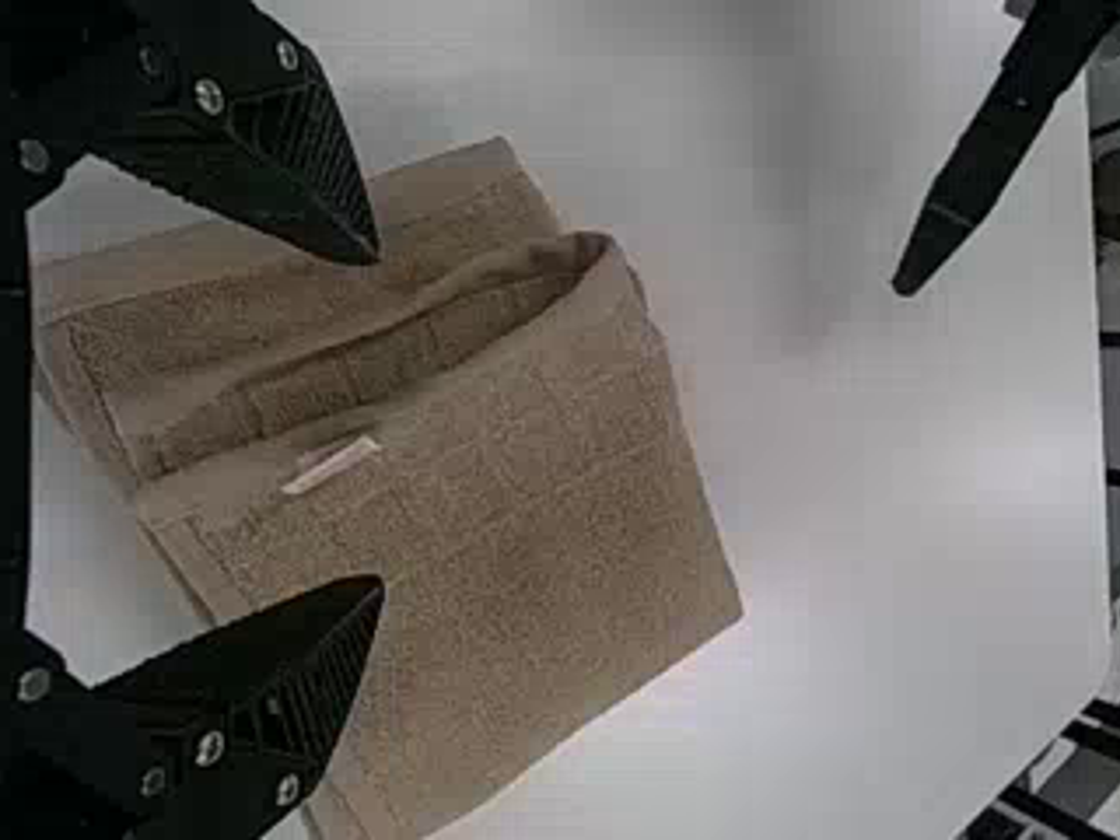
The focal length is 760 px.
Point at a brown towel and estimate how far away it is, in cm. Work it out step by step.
Position in the image: (428, 442)
Edges: (306, 272), (581, 723)
Apparent size = √((581 − 306)² + (723 − 272)²) = 528 px
Physical size ≈ 19.1 cm
Depth = focal length × physical size / apparent size = 760 × 19.1 / 528 = 27.5 cm
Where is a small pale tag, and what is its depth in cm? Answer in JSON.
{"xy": [351, 456], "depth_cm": 24.2}
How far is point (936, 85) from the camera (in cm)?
44.2
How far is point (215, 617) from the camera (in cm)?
23.3
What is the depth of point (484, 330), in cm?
26.4
